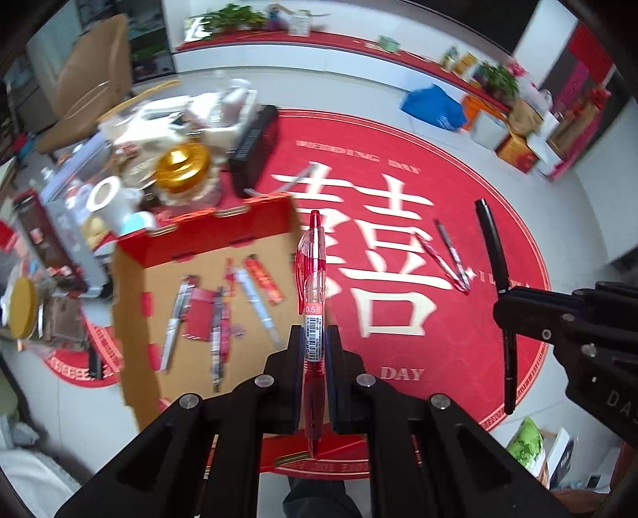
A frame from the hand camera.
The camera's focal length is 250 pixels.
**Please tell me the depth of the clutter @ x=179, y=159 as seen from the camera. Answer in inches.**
It's roughly 10.4in from the lens.

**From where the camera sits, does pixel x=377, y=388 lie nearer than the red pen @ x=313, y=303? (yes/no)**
yes

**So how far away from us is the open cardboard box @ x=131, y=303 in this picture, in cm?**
The depth is 25.5cm.

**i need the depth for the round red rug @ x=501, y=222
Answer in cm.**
The camera is 42.6cm from the round red rug @ x=501, y=222.

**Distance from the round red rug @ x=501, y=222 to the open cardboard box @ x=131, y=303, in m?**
Close to 0.702m.

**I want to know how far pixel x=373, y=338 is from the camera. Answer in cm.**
Maybe 31.7cm.

